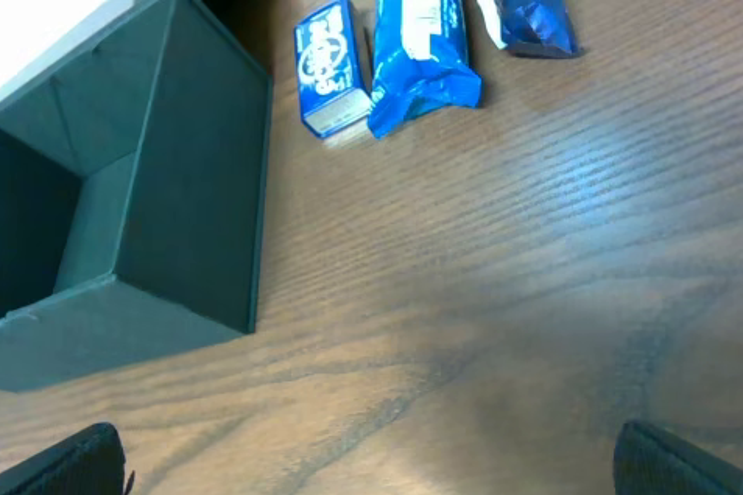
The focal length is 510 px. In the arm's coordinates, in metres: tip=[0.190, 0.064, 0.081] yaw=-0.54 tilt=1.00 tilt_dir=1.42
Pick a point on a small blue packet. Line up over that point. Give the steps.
Small blue packet: at (426, 80)
Going straight down, the gripper lands at: (507, 494)
Offset right in the image ≈ -0.008 m
Offset up in the image ≈ 0.169 m
Image right, in the arm's axes = (cos(yaw), sin(yaw)) = (cos(-0.54), sin(-0.54)) = (0.858, -0.514)
Image up, in the arm's axes = (-sin(yaw), cos(yaw)) = (0.514, 0.858)
Move = offset right × image right + offset up × image up = -0.008 × (0.858, -0.514) + 0.169 × (0.514, 0.858) = (0.080, 0.149) m
Target = tip + move = (0.190, 0.064) + (0.080, 0.149) = (0.270, 0.213) m
Length of the move = √(0.080² + 0.149²) = 0.169 m
Lined up to begin with (within 0.02 m)? 0.169 ≥ 0.02, so no
